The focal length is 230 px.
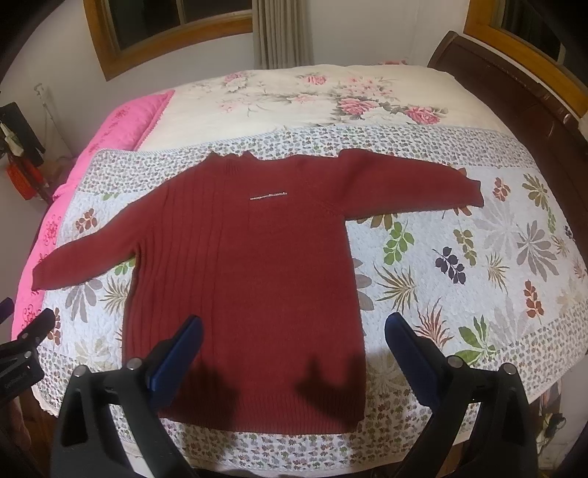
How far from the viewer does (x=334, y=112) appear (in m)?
0.632

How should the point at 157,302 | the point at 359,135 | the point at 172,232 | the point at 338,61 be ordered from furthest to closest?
1. the point at 338,61
2. the point at 359,135
3. the point at 172,232
4. the point at 157,302

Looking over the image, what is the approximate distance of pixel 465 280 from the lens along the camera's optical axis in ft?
1.186

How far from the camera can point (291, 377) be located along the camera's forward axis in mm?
315

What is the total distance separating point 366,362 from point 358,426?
113mm

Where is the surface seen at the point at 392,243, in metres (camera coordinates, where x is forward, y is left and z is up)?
(0.418, -0.195, 0.011)

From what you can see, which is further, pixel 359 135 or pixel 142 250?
pixel 359 135

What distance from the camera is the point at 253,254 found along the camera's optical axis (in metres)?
0.421

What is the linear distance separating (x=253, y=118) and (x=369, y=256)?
0.559 m

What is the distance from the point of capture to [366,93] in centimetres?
68.1

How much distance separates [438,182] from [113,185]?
2.951 feet

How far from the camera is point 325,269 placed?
1.315 feet

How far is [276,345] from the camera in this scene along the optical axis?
341 mm

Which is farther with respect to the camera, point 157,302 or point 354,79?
point 354,79

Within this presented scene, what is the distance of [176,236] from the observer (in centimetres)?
44.9

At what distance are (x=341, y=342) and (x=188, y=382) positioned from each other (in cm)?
27.4

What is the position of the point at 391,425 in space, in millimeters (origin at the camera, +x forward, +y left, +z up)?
(256, -158, -288)

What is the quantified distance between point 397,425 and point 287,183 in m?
0.528

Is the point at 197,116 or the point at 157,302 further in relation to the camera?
the point at 197,116

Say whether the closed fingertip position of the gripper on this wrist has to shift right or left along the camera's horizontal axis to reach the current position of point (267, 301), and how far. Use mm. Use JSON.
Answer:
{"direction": "left", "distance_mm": 47}

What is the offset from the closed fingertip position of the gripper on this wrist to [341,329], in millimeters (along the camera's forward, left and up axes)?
(219, -76, -96)

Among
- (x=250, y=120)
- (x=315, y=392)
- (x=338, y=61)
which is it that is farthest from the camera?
(x=338, y=61)

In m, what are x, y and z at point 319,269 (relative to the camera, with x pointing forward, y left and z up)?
(0.401, -0.046, -0.037)

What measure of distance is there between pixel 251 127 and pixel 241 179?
0.227 m

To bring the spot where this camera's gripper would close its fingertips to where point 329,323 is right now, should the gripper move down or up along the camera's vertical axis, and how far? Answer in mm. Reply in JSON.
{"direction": "down", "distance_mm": 87}

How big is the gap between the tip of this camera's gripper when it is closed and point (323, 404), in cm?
26.5

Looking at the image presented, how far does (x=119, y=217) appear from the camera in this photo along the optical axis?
1.523 ft
